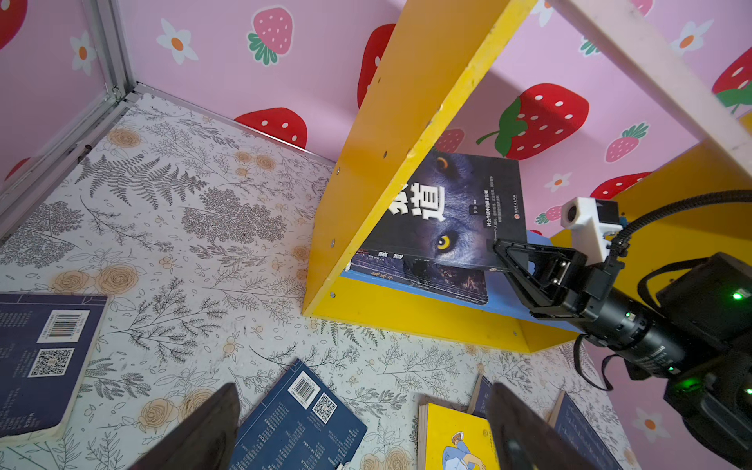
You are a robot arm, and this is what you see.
### Need the vertical delta between the gripper's pointing axis and the yellow book @ column 455, row 439 in gripper coordinates. Answer in m. Reply in plain English.
Roughly 0.320 metres down.

### how far is the yellow book @ column 455, row 439 off the gripper centerline, left or right? Answer in m. Reply in plain English.
I'd say 0.136 metres to the right.

### how far is the dark wolf-eye book @ column 458, row 282 off the gripper centerline, left or right? Answer in m. Reply in plain English.
I'd say 0.130 metres to the right.

### What translation, sideways and vertical only, points the jaws at the navy book @ column 301, row 429? Answer in m. Reply in plain English.
Go 0.075 metres to the left and 0.243 metres down.

### Along the line the hand is pointing, how far ahead of the fingertips does the dark wolf-eye book @ column 458, row 282 lie? Answer in m. Reply in plain English.
About 0.234 metres, forward only.

### How far should I advance the hand so its fingertips are level with the yellow book @ column 455, row 439? Answer in m. Reply in plain English.
0.162 metres ahead.

